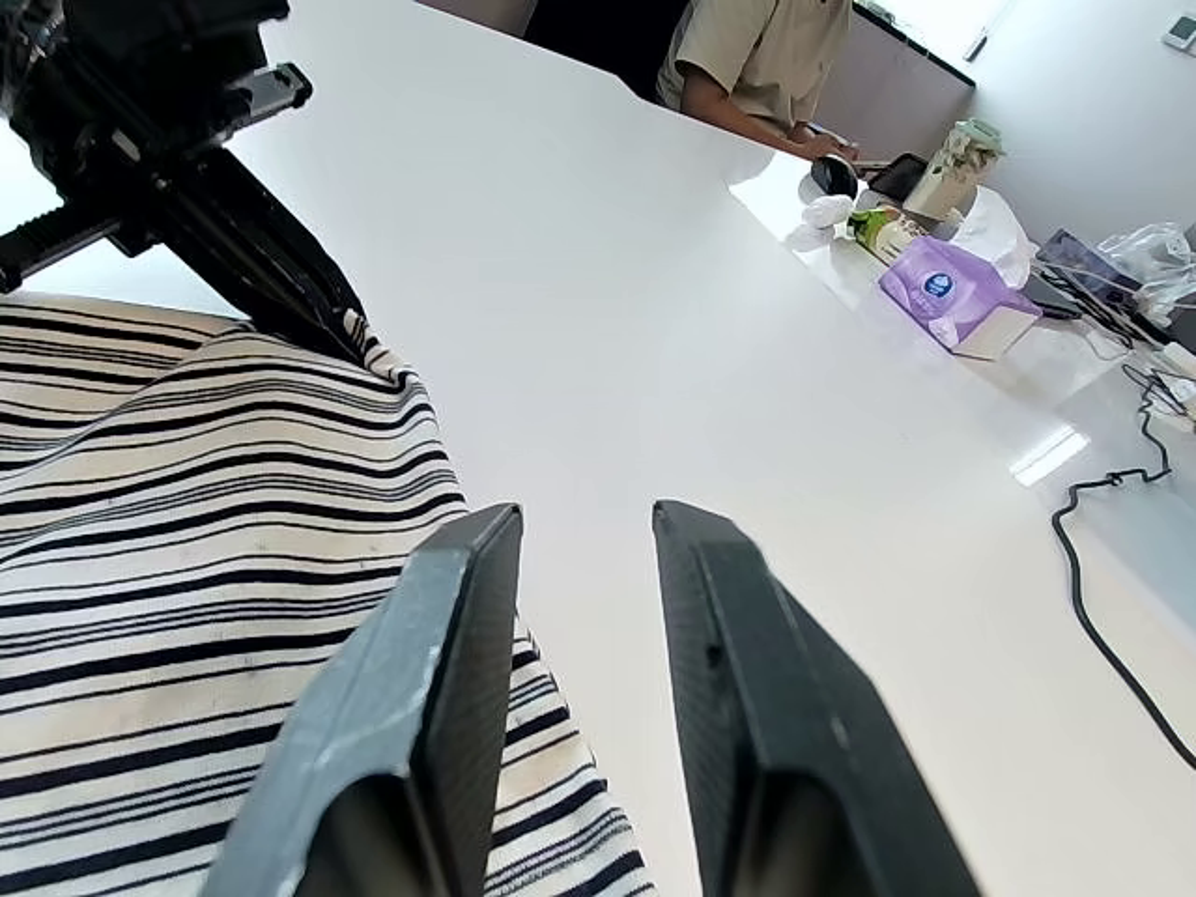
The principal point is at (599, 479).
Input: where is the purple tissue pack relative to the camera? answer as x, y, z in cm, using x right, y up, z backward.
Output: (35.2, 19.9, -57.3)
